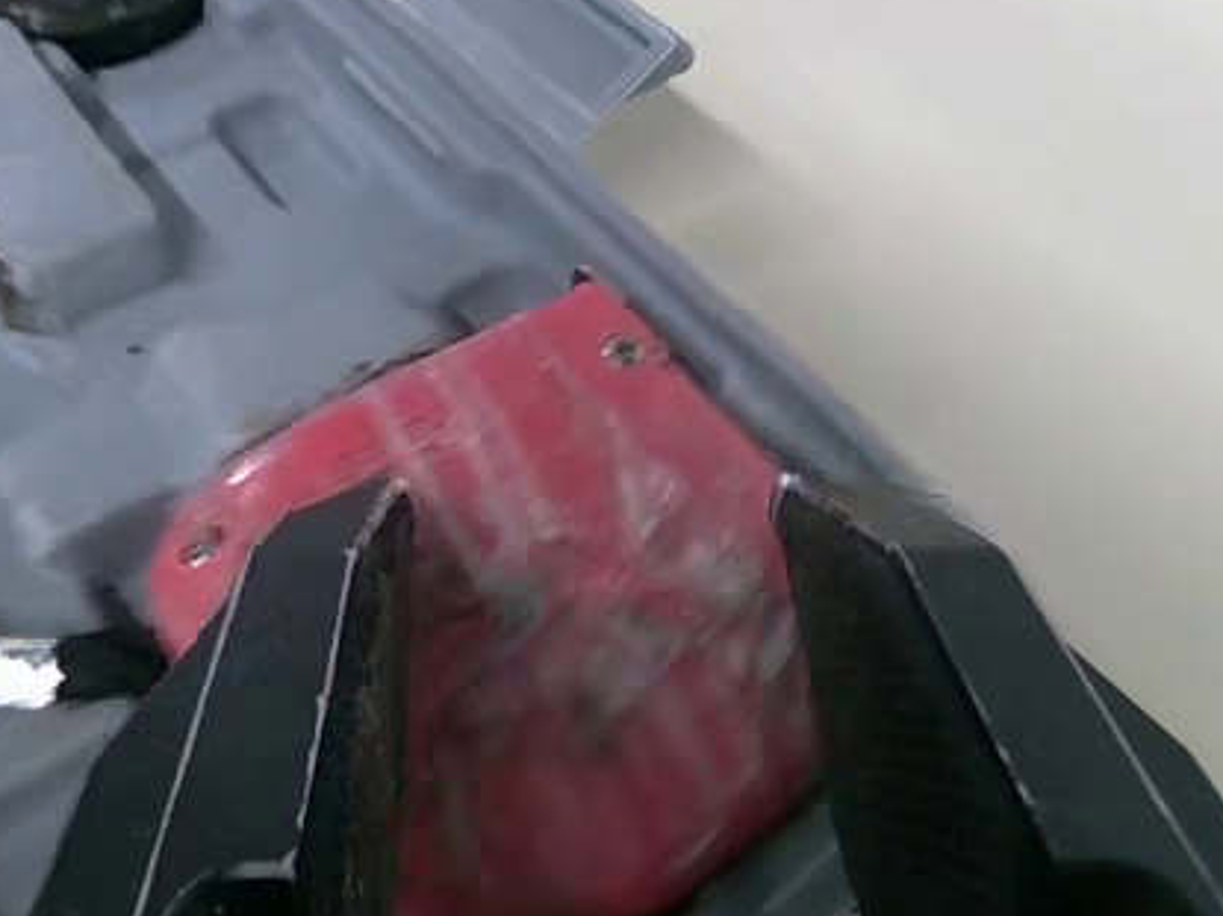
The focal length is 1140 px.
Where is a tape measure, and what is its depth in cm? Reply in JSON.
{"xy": [555, 599], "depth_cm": 10.1}
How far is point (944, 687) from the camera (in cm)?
6.5
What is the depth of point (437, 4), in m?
0.154
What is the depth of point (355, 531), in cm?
8.7
